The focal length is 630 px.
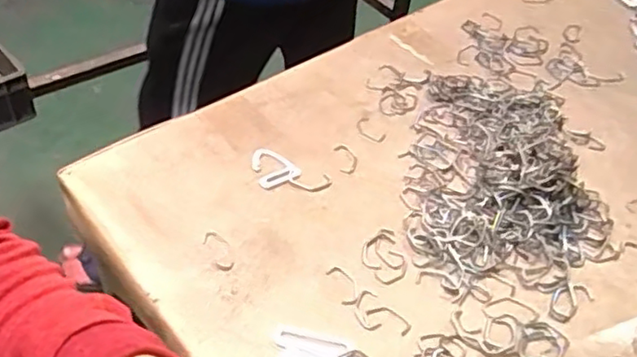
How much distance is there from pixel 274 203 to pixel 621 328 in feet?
0.869

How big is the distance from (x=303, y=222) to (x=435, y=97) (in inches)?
8.27

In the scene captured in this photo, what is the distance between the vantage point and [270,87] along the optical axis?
60.4cm

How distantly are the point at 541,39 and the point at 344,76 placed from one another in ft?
0.795

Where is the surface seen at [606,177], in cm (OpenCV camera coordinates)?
(25.2, -0.1, 57.4)

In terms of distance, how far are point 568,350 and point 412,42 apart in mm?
374

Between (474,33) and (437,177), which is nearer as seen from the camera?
(437,177)

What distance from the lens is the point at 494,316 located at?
0.453 meters

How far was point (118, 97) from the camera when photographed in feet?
6.045

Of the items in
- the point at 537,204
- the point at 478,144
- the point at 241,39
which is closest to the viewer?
the point at 537,204

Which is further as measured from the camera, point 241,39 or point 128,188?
point 241,39

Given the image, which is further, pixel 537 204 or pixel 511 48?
pixel 511 48

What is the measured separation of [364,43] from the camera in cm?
67.8

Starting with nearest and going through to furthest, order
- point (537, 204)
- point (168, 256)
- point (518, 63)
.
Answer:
point (168, 256) → point (537, 204) → point (518, 63)

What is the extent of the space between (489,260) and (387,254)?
76 millimetres

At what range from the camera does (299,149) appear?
55.2 cm

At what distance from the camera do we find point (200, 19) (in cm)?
89.7

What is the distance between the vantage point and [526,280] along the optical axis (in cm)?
47.7

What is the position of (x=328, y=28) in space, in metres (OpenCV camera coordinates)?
(0.015, -0.261, 1.083)

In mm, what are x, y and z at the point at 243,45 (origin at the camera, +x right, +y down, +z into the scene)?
(-137, -239, 1116)

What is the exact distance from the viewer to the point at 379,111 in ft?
1.972

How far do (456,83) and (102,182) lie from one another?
0.358 metres

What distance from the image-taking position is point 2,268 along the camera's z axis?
292 mm
